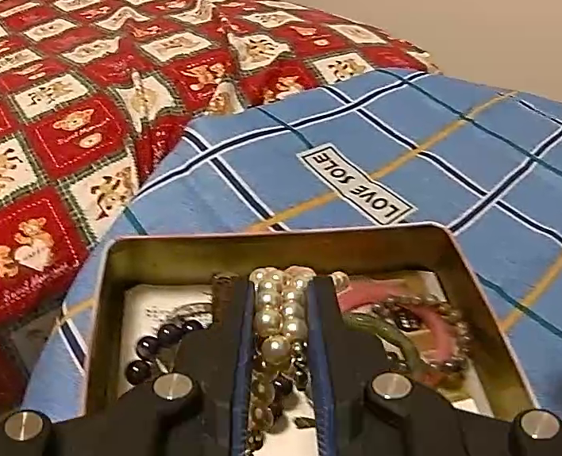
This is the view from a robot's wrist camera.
What depth does the camera see pixel 51,247 at? Use centimetres. Reply in plain English.

Seen from the camera, pixel 51,247 lies at a depth of 34.1 cm.

Now determine: pixel 209,350 or pixel 84,307, which is farther from the camera? Reply in plain English.

As for pixel 209,350 and pixel 84,307, the farther away is pixel 84,307.

If I'm looking through this camera, how far away is pixel 402,416? Use centimetres. Reply in plain English.

From the look of it, pixel 402,416 is 7.5 cm from the camera.

Estimate the true distance between pixel 270,220 and pixel 209,350. Use centimetres. Reply in plain English.

The 3D distance between pixel 270,220 and pixel 209,350 comes to 24.2 cm.

What's the length of the vector from pixel 401,323 to pixel 51,247? Use centimetres. Reply in plain English.

distance from pixel 401,323 to pixel 51,247 is roughly 25.3 cm

What's the camera's distance to pixel 401,323? Use centimetres. Reply in plain English.

From the viewpoint of this photo, pixel 401,323 is 28.0 cm away.

Does pixel 270,220 lie farther from the camera than pixel 488,45?

no

